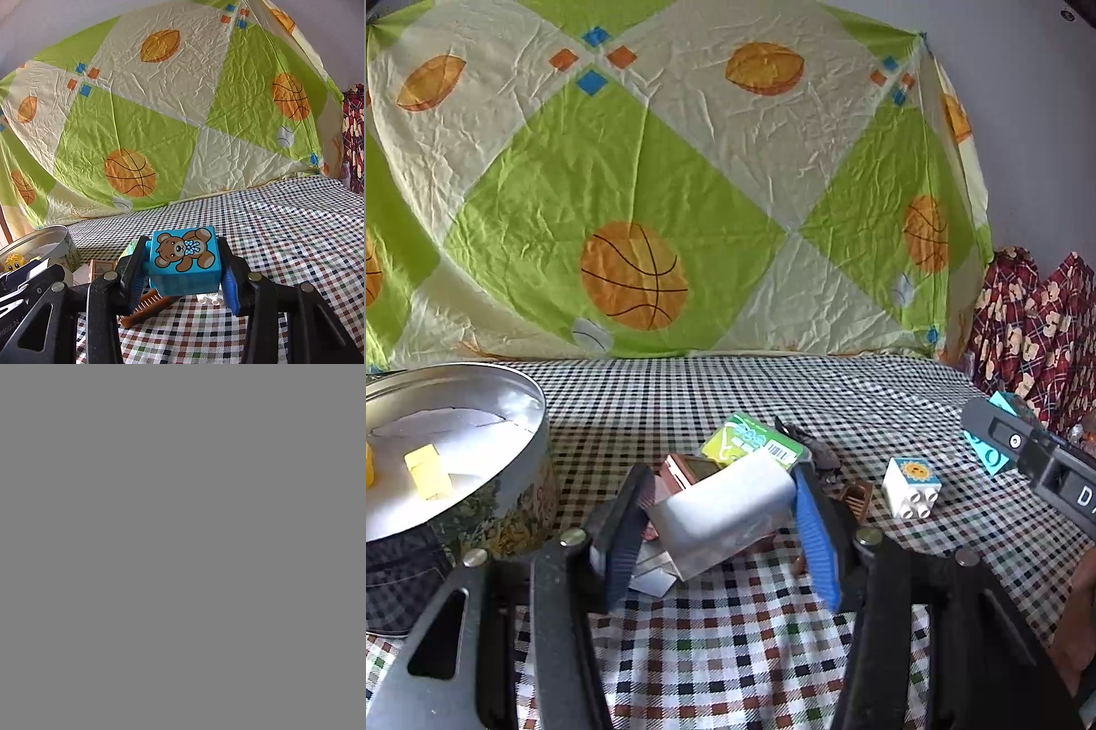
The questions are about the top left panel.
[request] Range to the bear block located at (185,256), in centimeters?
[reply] 9.0 cm
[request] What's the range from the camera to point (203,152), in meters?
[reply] 0.510 m
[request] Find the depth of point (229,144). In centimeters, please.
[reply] 50.0 cm
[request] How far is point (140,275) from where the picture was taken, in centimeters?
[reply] 7.9 cm
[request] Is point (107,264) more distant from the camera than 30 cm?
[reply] no
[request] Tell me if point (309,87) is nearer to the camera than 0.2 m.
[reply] no
